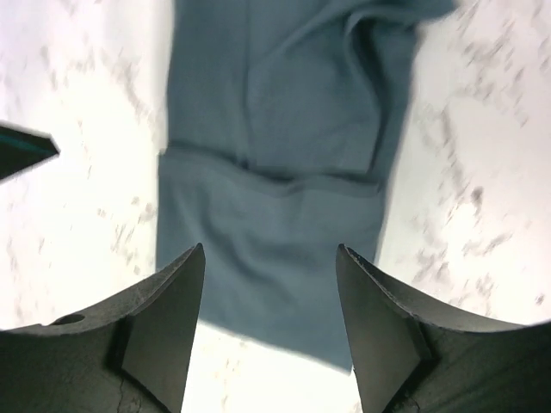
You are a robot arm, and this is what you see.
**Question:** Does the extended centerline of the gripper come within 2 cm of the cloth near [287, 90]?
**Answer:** no

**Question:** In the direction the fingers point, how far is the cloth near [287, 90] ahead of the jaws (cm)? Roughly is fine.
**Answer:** ~19 cm

